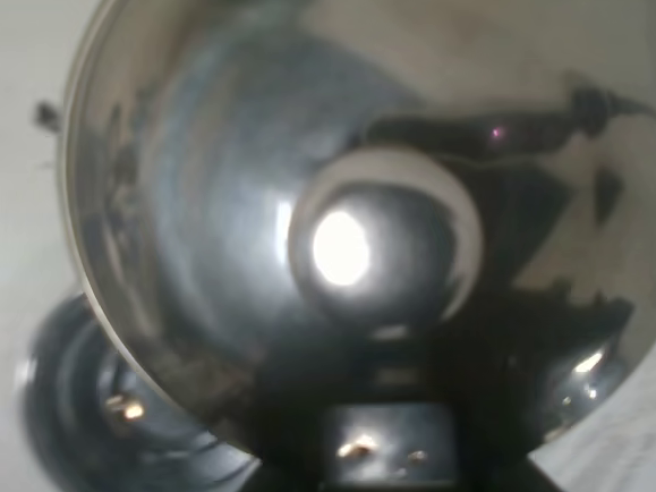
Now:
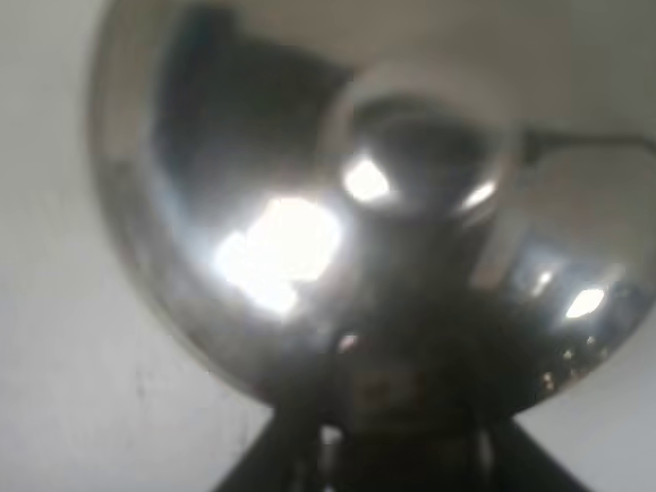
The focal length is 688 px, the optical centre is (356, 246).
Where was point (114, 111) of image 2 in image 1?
out of view
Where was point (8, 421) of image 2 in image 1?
out of view
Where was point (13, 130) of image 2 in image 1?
out of view
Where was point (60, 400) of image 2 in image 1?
out of view
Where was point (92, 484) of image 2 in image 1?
out of view
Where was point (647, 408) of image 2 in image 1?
out of view
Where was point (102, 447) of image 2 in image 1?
out of view
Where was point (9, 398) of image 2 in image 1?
out of view
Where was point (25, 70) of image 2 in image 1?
out of view
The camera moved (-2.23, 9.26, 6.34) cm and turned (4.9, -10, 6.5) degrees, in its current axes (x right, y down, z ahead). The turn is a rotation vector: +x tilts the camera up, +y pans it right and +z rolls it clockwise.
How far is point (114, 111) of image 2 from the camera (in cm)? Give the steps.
Same point in image 1: out of view, so can't triangulate
Depth by eye ≈ 16.9 cm
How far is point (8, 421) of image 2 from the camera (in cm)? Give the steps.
Same point in image 1: out of view, so can't triangulate
Depth by eye ≈ 17.6 cm
